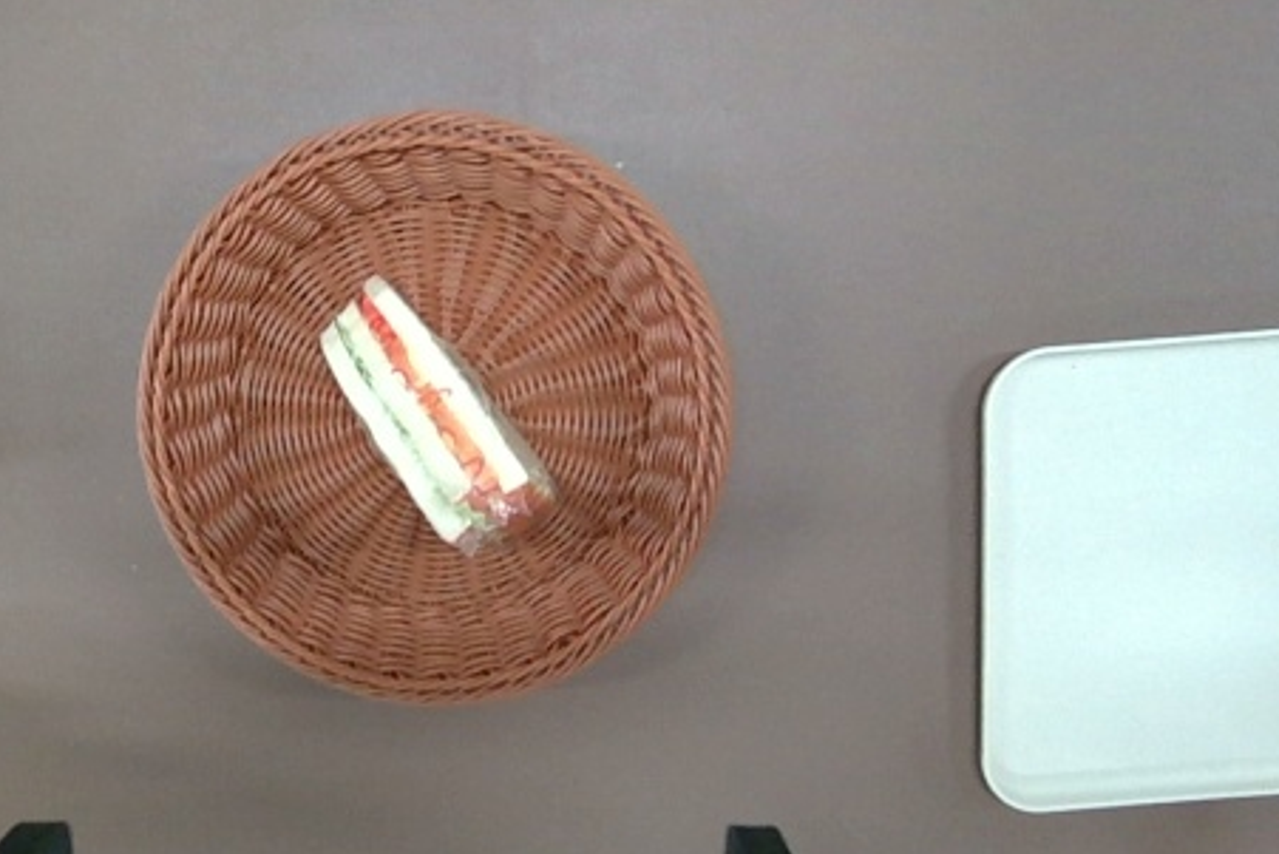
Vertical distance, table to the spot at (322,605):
2.6cm
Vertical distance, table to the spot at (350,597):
1.9cm
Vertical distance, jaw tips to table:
44.3cm
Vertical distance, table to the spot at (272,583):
3.2cm
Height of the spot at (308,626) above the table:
3.8cm
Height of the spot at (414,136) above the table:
5.9cm
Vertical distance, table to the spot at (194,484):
3.9cm
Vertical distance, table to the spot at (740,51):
0.0cm
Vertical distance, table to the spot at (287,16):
0.0cm
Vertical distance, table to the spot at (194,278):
5.6cm
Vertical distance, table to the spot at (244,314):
1.8cm
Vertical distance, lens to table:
59.3cm
